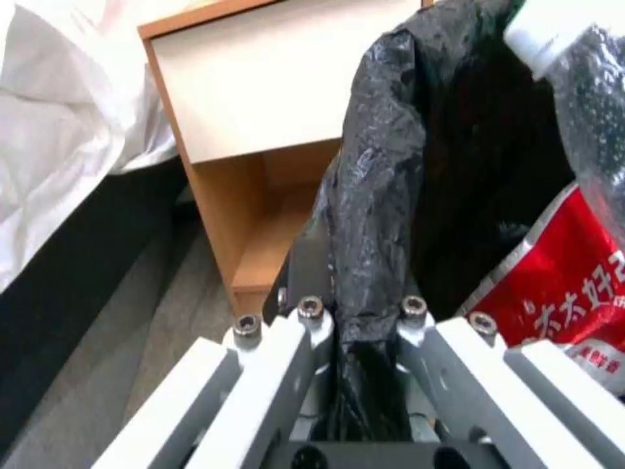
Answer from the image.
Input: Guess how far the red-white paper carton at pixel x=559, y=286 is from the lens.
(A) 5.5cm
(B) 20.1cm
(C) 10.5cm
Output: (B)
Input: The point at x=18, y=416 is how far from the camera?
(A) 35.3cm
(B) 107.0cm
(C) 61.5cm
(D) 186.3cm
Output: (A)
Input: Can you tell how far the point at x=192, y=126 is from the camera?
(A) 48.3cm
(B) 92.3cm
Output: (A)
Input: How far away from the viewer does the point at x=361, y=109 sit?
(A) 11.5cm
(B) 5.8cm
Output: (A)
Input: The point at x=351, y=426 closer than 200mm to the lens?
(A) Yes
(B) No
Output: (A)
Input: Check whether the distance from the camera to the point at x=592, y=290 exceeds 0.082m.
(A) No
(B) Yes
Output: (B)
